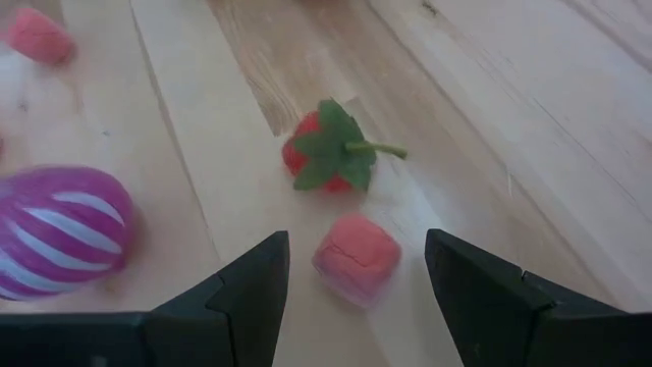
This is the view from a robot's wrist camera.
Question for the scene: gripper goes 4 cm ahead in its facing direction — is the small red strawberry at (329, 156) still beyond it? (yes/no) No
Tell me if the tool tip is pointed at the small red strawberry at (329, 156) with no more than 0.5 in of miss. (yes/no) No
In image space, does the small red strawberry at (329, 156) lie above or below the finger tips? Above
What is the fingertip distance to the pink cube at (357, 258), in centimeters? Roughly 0.6 cm
